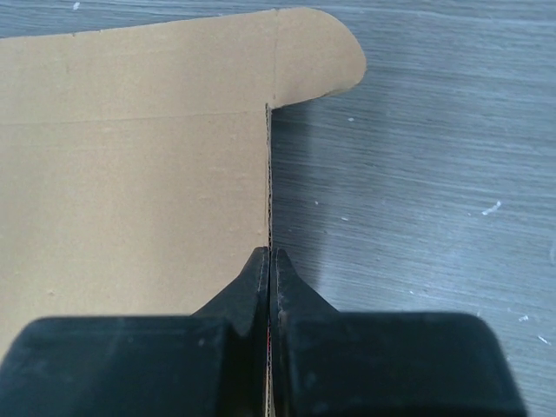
[request] the camera and pixel (96, 281) more than 0.1 m apart? (Y/N)
[reply] Y
[request] Checking: how far is pixel (552, 268) from my camera right now?
[reply] About 0.21 m
[request] What is the depth value of pixel (229, 195)?
[reply] About 0.22 m
[request] depth of pixel (150, 264)
[reply] About 0.23 m
[request] Is the separation between pixel (496, 120) and the camera under 0.27 m? (Y/N)
[reply] Y
[request] camera to pixel (397, 303) distance pls
[reply] About 0.23 m
[request] How far is pixel (486, 309) from where the picture was taken?
[reply] About 0.22 m
[request] How far does pixel (552, 268) sit from pixel (150, 264)?
[reply] About 0.25 m
